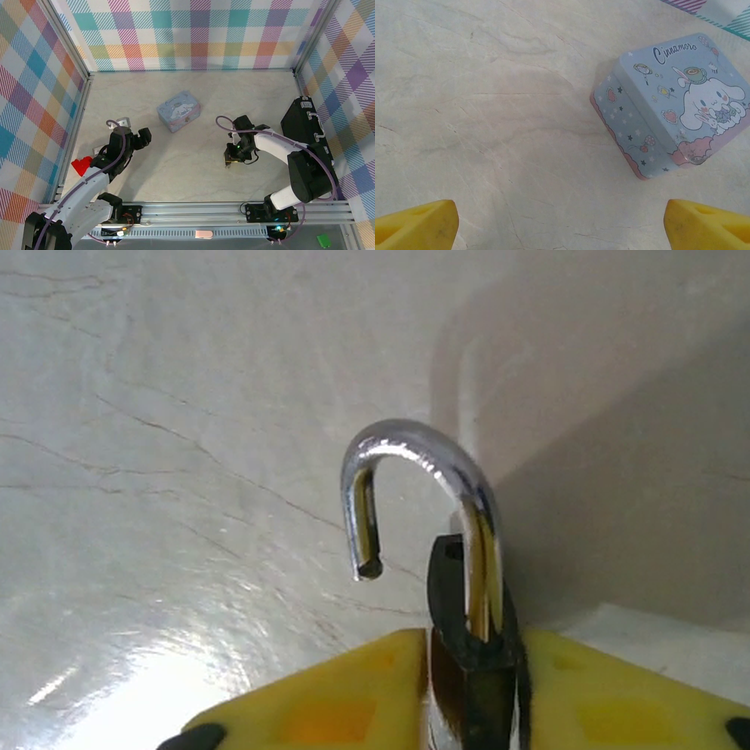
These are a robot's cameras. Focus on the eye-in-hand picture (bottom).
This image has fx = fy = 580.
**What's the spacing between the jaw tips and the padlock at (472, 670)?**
1.7 cm.

